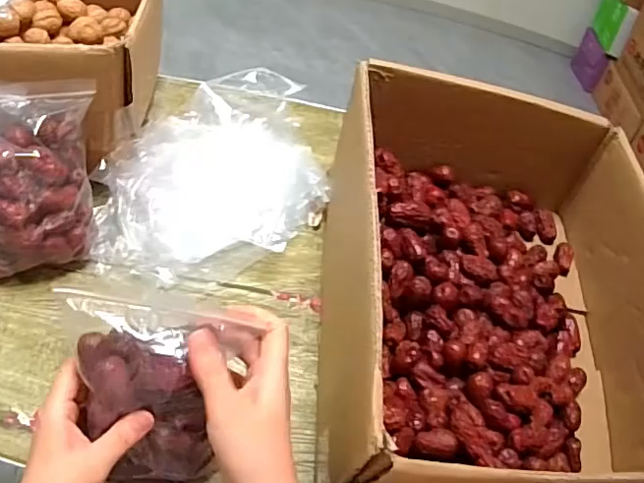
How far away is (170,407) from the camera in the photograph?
409mm

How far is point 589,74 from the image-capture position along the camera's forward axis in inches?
100.33

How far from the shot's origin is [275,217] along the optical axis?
23.87 inches

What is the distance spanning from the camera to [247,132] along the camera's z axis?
679mm

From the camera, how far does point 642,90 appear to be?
6.915ft

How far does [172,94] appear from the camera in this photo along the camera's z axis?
0.755 m

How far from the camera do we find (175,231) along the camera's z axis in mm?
590

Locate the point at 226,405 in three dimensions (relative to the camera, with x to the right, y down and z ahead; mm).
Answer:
(-57, 103, 367)

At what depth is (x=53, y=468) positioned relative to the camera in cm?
36.0

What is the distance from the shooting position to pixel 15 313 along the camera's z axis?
0.520 metres
